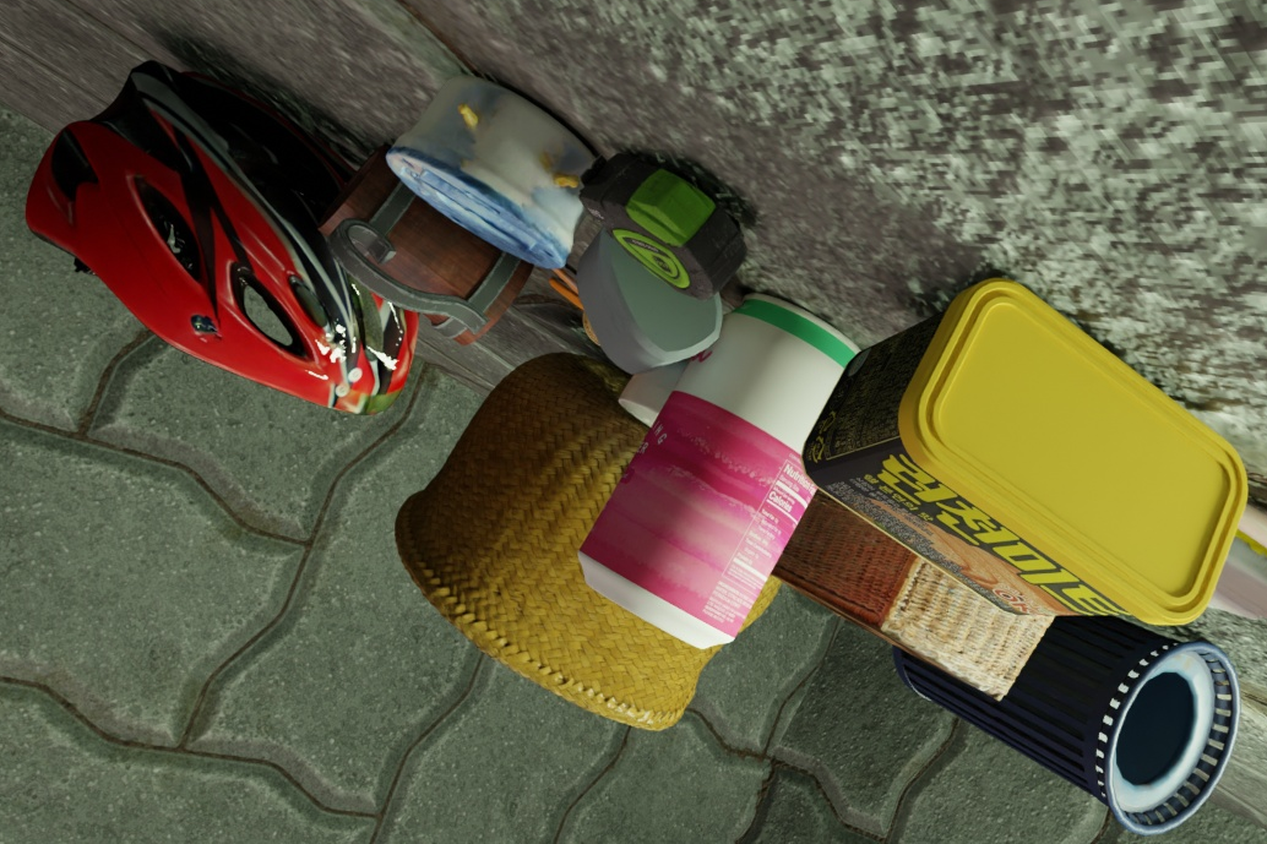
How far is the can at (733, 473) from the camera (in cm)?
56.6
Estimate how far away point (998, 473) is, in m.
0.387
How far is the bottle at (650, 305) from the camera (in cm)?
57.9
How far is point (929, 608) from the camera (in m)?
0.640
